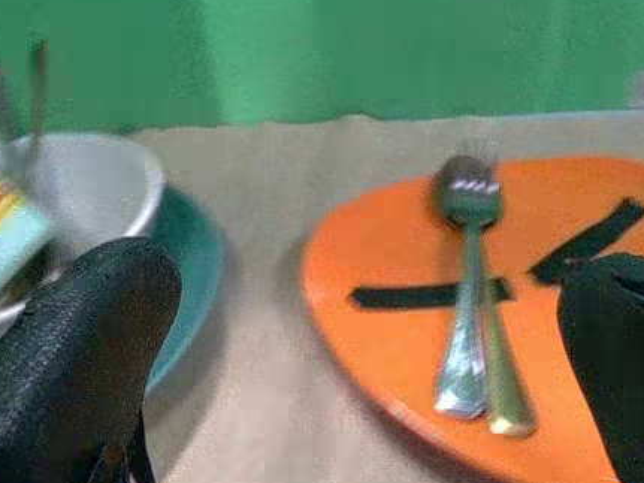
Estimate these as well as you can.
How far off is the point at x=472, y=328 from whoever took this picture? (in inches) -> 11.1 inches
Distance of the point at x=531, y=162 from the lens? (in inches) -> 15.0 inches
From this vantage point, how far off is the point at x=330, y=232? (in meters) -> 0.338 meters
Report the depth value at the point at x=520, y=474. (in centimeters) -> 22.5 centimeters
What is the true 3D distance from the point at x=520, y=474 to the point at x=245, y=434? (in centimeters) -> 11.1 centimeters
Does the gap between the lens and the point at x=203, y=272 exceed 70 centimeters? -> no
